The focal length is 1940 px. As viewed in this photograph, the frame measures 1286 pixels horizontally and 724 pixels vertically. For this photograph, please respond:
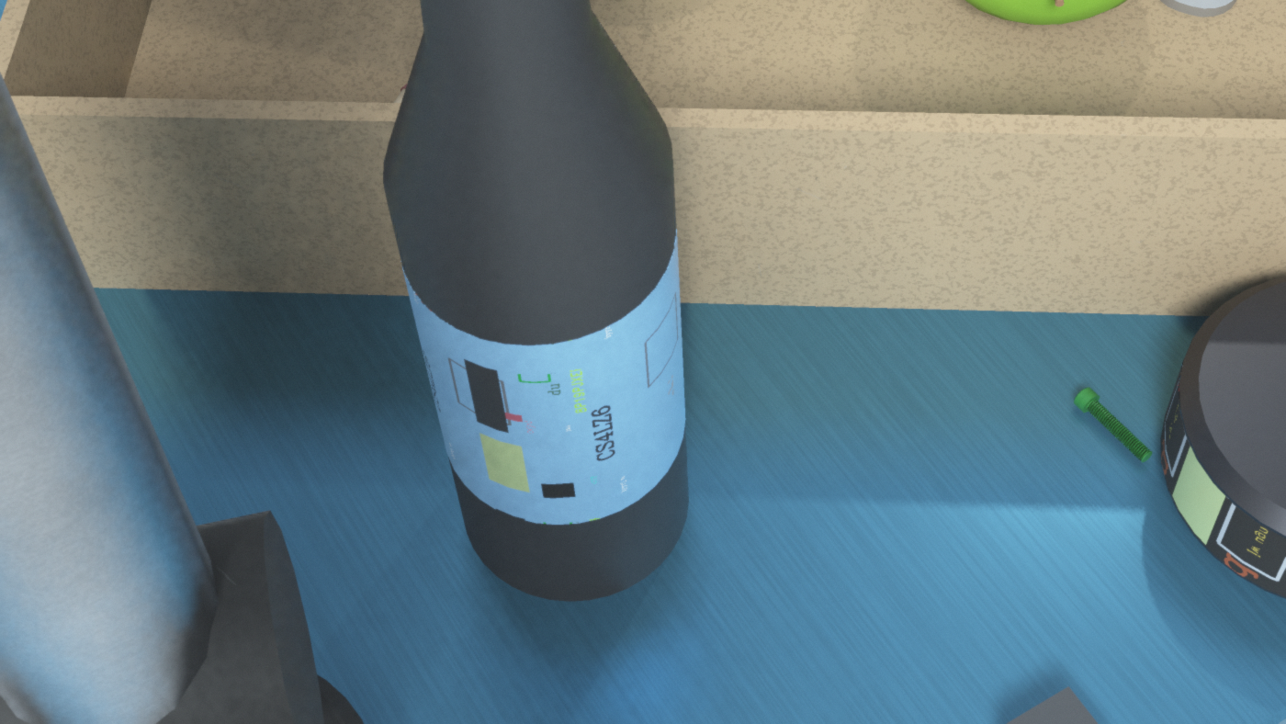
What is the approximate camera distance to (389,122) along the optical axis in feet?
1.613

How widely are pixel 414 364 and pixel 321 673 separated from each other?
9.5 cm

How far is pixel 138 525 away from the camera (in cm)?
32.2

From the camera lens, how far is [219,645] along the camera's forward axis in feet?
1.176

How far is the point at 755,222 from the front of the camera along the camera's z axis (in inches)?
20.31

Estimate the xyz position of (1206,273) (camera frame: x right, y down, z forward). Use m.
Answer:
(0.152, -0.024, 0.522)

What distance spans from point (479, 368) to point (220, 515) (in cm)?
13.4

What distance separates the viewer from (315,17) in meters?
0.613

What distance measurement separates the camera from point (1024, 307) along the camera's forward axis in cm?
54.0

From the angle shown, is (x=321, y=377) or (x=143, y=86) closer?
(x=321, y=377)

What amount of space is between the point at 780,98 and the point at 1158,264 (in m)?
0.129

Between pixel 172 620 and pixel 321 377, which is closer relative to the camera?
pixel 172 620

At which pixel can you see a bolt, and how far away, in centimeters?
(1111, 423), 51.4 centimeters

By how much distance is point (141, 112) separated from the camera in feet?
1.629

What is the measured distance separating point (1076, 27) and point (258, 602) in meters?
0.346

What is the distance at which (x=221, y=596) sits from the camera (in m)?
0.363

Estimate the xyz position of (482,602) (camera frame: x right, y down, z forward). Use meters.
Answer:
(-0.041, 0.062, 0.497)

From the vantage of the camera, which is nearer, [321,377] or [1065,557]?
[1065,557]
